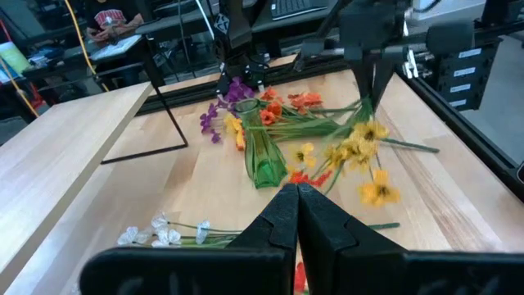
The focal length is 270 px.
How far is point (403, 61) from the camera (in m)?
0.314
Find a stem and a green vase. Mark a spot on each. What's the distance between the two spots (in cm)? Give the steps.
Stem: at (430, 148), depth ~ 38.9 cm
Green vase: at (264, 159), depth ~ 38.7 cm
Difference across the image ~ 24.5 cm
Depth difference = 38.9 - 38.7 = 0.2 cm
Total distance = sqrt(difference across the image**2 + depth difference**2) = sqrt(24.5**2 + 0.2**2) = 24.5 cm
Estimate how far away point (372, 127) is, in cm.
28.5
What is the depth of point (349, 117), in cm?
48.5
